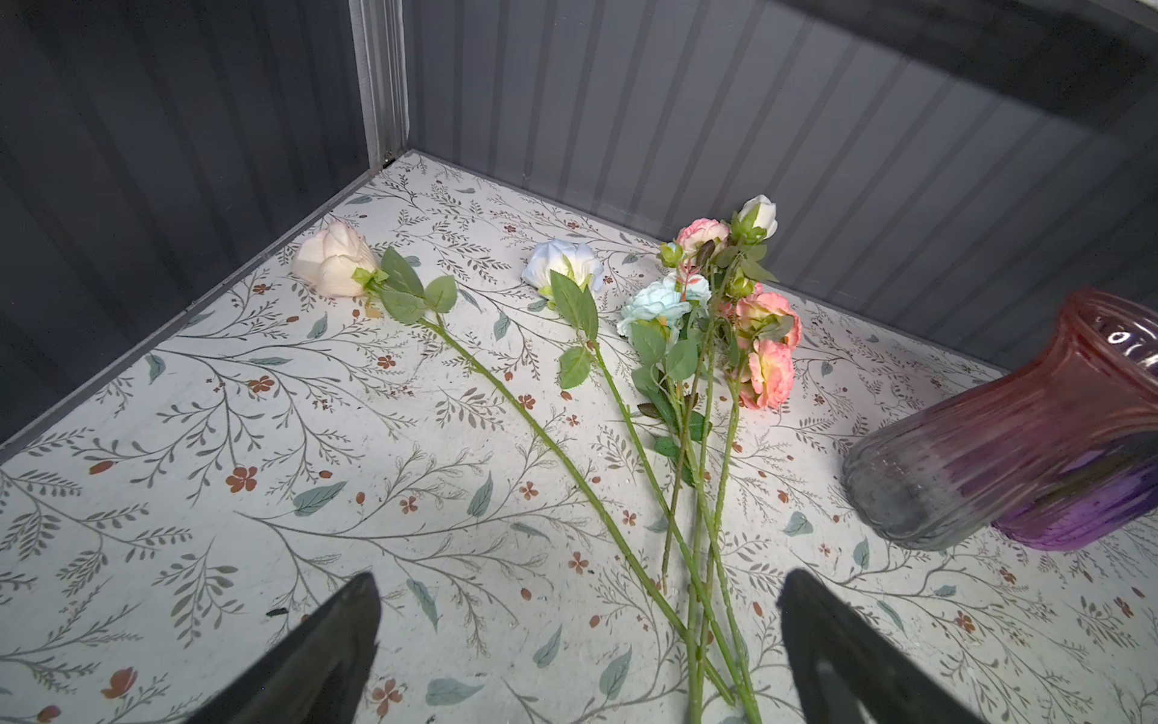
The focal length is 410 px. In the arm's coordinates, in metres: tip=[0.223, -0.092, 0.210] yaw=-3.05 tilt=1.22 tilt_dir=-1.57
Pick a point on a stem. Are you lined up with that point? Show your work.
Stem: at (440, 330)
Going straight down, the gripper lands at: (491, 697)
Gap right in the image ~ -0.085 m
Gap up in the image ~ 0.261 m
Image right, in the arm's axes = (cos(yaw), sin(yaw)) = (cos(-3.05), sin(-3.05)) = (-0.996, -0.091)
Image up, in the arm's axes = (-sin(yaw), cos(yaw)) = (0.091, -0.996)
Move = gap right * image right + gap up * image up = -0.085 * (-0.996, -0.091) + 0.261 * (0.091, -0.996) = (0.108, -0.252) m
Target = tip + move = (0.223, -0.092) + (0.108, -0.252) = (0.331, -0.344) m
Length of the move = sqrt(0.108**2 + (-0.252)**2) = 0.274 m
Lined up (within 0.02 m)? 0.274 >= 0.02, so no
